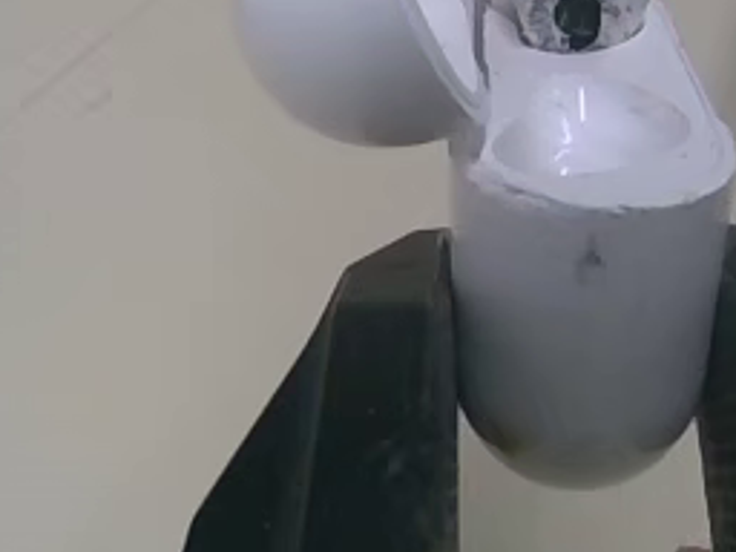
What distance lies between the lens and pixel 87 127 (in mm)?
323

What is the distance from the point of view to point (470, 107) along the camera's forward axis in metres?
0.08

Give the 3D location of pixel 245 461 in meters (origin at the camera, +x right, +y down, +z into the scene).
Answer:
(-0.007, 0.011, 0.071)

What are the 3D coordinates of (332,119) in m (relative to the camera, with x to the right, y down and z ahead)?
(-0.002, -0.011, 0.080)

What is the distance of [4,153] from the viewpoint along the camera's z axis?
317mm

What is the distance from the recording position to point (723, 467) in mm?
79

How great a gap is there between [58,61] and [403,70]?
0.30 meters

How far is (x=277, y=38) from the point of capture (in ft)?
0.25

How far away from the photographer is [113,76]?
343 millimetres

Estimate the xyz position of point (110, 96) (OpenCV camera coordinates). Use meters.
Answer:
(-0.074, -0.053, 0.334)

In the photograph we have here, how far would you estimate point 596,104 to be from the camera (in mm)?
77

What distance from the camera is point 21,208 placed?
29.9 centimetres

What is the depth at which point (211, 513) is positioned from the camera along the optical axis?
0.228ft
